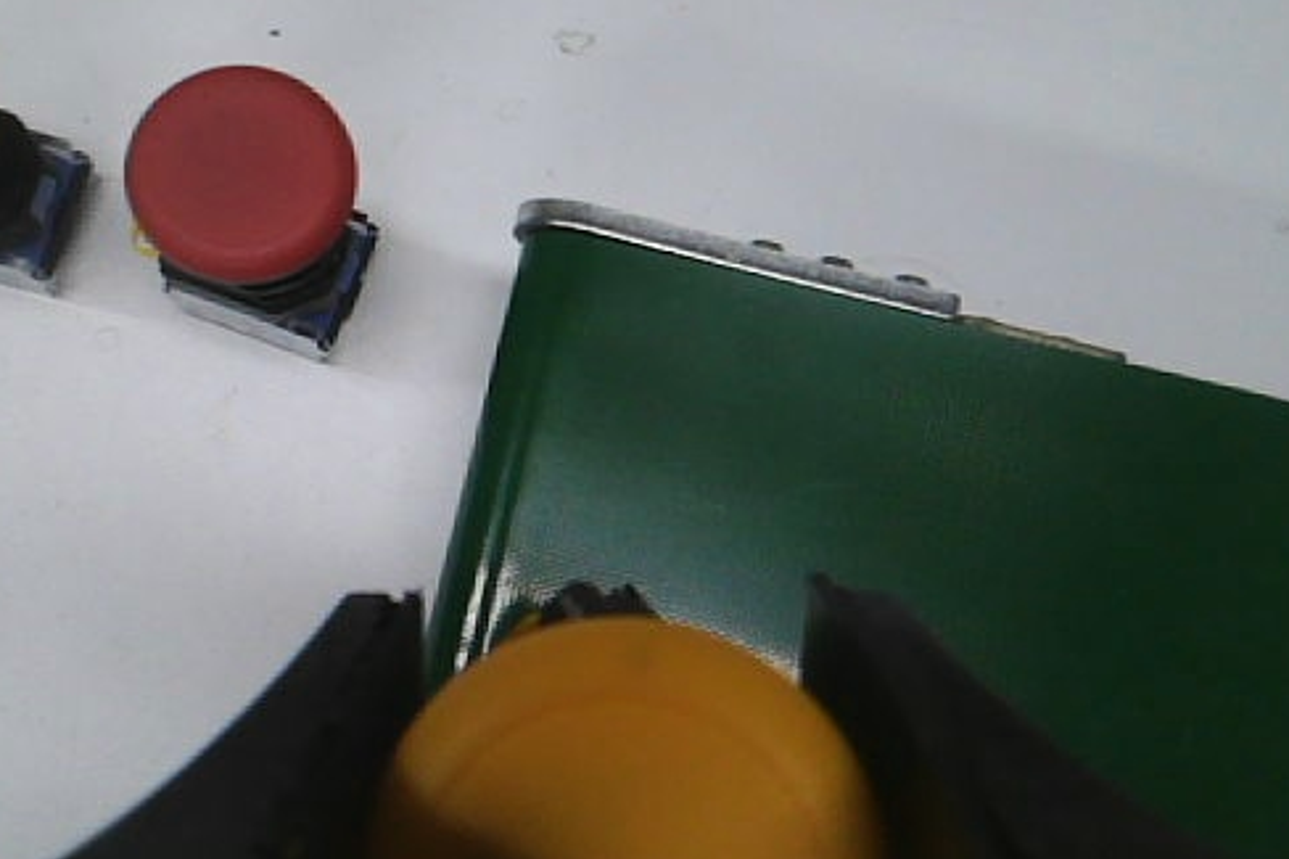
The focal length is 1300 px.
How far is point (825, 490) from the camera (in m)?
0.230
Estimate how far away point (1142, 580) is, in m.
0.233
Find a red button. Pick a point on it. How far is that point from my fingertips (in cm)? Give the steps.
Where the fingertips would meet: pixel (602, 758), depth ≈ 11.6 cm
Red button: pixel (239, 165), depth ≈ 22.4 cm
Forward = object depth - fingertip depth = 22.4 - 11.6 = 10.8 cm
Right of the fingertips ≈ -6.3 cm
Down from the fingertips ≈ -7.1 cm
Straight-line distance = √(forward² + right² + down²) = √(10.8² + (-6.3)² + (-7.1)²) = 14.4 cm
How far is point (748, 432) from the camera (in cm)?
23.0
